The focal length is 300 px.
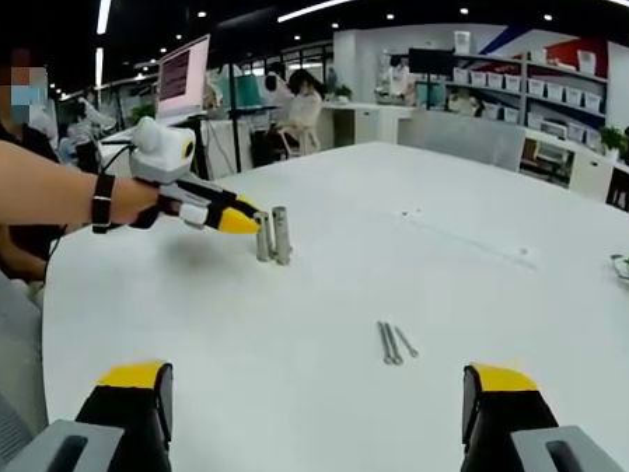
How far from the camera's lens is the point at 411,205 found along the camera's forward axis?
0.556 m

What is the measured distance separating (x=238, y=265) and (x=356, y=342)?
194 millimetres

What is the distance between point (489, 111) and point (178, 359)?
18.247 ft

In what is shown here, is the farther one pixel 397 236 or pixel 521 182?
pixel 521 182

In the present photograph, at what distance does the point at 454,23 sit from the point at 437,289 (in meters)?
5.927

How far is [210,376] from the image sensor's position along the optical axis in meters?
0.224

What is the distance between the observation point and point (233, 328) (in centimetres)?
27.9

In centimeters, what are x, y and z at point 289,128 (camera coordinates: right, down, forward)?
(-20.5, -90.0, 235.4)

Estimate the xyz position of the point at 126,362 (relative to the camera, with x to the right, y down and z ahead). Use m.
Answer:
(-0.182, 0.123, 0.227)

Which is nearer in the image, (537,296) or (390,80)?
(537,296)

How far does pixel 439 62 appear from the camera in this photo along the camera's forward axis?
3161 mm

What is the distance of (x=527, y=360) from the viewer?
0.211m

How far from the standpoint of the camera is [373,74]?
17.432ft

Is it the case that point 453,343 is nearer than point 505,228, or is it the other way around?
point 453,343

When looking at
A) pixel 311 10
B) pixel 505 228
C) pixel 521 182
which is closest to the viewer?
pixel 505 228

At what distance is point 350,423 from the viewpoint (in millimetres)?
185

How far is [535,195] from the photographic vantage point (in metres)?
0.627

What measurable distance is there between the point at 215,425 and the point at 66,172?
13.15 inches

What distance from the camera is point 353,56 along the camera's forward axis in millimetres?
5218

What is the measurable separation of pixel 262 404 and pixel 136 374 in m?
0.120

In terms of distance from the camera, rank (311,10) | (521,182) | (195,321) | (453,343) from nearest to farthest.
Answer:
1. (453,343)
2. (195,321)
3. (521,182)
4. (311,10)

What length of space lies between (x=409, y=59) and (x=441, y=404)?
4.190 meters

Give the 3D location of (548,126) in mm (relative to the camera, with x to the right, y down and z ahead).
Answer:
(3675, -1713, 3327)
